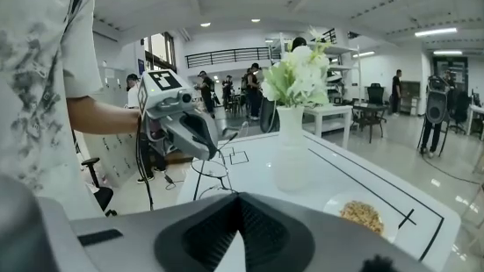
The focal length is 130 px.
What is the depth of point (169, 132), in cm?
19.7
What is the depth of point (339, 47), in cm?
215.3
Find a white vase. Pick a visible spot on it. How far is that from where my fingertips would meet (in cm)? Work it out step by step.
Where the fingertips would meet: pixel (233, 189), depth ≈ 10.7 cm
White vase: pixel (290, 172), depth ≈ 28.6 cm
Forward = object depth - fingertip depth = 28.6 - 10.7 = 17.9 cm
Right of the fingertips ≈ 12.0 cm
Down from the fingertips ≈ 5.1 cm
Straight-line distance = √(forward² + right² + down²) = √(17.9² + 12.0² + 5.1²) = 22.1 cm
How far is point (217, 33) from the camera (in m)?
5.51
